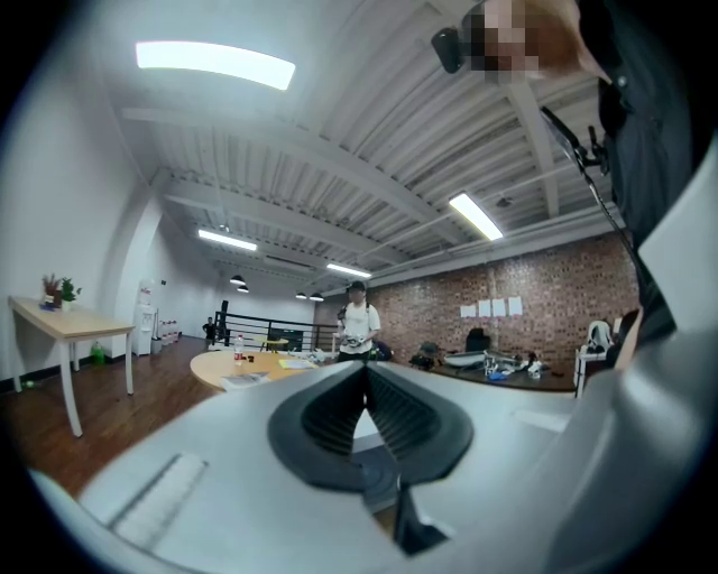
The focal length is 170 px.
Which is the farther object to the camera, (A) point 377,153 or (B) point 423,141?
(A) point 377,153

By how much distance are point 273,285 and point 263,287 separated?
1.004 feet

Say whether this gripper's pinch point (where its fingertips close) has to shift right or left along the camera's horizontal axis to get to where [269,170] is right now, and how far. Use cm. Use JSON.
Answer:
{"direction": "left", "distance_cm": 117.7}

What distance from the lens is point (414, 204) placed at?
207.3cm

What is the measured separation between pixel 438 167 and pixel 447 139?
0.38 meters

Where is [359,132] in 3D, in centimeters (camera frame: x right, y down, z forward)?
(-0.4, -143.5, 136.2)

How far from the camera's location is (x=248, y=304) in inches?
170.32

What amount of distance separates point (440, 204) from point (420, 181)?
581 mm

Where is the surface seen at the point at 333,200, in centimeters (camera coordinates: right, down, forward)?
(-39.4, -118.7, 240.9)

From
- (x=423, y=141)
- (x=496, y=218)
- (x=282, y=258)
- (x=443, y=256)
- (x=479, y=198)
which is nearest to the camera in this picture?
(x=423, y=141)

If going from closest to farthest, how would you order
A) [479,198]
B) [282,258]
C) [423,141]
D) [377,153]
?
[423,141] → [377,153] → [479,198] → [282,258]

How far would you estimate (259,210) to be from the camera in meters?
2.37

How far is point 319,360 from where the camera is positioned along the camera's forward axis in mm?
3772

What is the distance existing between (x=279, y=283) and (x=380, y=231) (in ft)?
10.89

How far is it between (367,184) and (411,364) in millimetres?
3628

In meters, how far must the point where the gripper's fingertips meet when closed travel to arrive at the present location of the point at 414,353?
3.96

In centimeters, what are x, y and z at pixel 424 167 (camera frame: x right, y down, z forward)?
(74.6, -128.5, 168.5)

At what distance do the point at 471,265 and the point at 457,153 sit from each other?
6.963 feet

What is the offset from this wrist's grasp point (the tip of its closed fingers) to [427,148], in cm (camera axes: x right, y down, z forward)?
(69.9, -140.8, 132.8)

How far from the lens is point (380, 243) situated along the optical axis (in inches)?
142.27

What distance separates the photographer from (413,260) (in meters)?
3.45

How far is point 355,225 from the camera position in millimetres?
3069

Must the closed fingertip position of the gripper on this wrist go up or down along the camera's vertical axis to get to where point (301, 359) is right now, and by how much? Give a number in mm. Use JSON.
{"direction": "down", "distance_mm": 695}

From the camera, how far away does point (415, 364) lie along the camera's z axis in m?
3.02

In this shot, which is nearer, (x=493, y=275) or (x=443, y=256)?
(x=493, y=275)

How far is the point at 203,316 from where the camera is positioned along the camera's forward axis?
3559mm

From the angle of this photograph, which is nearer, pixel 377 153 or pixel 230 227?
pixel 377 153
